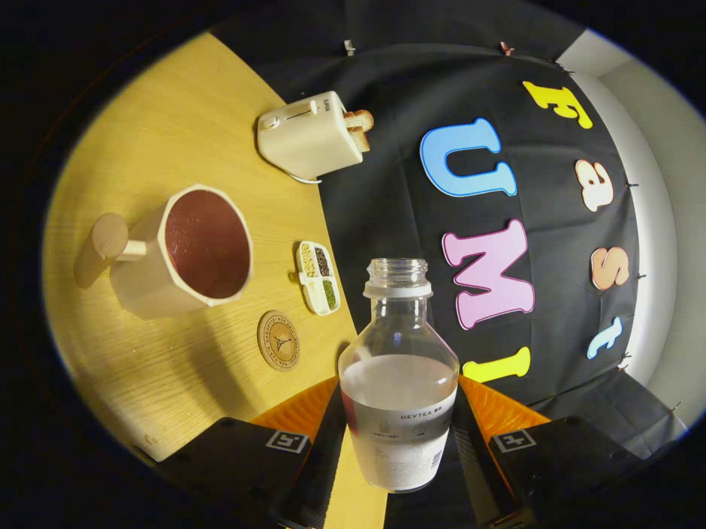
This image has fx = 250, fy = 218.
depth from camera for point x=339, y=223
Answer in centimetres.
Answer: Approximately 76.2 cm.
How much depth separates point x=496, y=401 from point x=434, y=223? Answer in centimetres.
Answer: Approximately 62.5 cm.
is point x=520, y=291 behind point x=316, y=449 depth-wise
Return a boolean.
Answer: True
